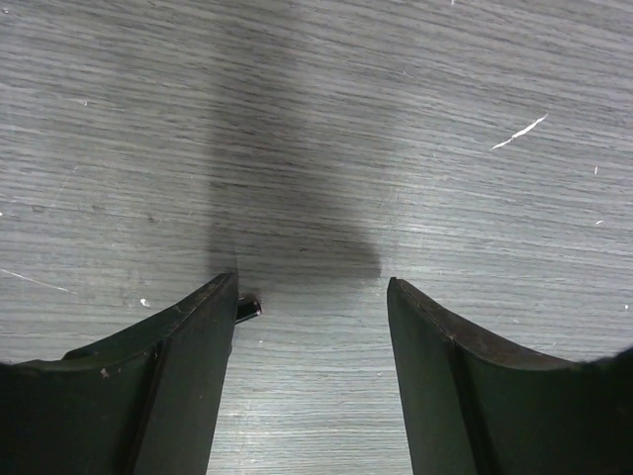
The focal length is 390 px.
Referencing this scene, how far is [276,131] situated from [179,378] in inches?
3.37

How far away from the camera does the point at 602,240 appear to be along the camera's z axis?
174 mm

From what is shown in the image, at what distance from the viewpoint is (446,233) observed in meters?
0.16

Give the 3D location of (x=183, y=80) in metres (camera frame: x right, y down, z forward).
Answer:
(-0.043, -0.051, 0.124)

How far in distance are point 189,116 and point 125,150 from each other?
0.02 metres

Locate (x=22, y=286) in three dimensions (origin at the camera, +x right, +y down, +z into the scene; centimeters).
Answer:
(-10.6, 1.7, 13.8)

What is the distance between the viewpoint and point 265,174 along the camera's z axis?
139 mm

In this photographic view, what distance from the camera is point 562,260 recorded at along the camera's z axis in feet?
0.57

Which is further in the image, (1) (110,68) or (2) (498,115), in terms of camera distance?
(2) (498,115)

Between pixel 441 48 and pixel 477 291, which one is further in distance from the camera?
pixel 477 291

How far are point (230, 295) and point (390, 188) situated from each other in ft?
0.23

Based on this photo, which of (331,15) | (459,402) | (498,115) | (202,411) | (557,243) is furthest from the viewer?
(557,243)

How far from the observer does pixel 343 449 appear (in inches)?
7.51

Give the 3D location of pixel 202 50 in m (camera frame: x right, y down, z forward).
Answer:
(-0.036, -0.060, 0.122)

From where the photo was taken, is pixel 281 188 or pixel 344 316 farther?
pixel 344 316

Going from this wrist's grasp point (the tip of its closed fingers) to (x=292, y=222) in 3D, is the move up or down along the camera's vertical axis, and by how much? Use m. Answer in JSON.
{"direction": "up", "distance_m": 0.023}

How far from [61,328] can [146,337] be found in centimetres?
8.6

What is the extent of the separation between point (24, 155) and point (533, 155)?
7.24 inches

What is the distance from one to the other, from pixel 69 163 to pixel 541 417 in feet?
0.47

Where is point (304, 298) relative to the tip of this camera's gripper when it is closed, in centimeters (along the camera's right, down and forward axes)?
(-0.3, 0.7, 0.9)

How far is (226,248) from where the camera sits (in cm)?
14.6

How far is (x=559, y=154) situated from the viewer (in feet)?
0.51

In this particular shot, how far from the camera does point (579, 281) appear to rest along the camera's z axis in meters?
0.18

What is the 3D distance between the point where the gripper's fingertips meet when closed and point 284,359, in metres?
0.04

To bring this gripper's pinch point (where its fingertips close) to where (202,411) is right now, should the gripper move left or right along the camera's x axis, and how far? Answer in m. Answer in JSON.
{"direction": "left", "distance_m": 0.028}

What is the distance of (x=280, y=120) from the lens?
13.3 centimetres

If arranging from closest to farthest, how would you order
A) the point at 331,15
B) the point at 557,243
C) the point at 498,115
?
1. the point at 331,15
2. the point at 498,115
3. the point at 557,243
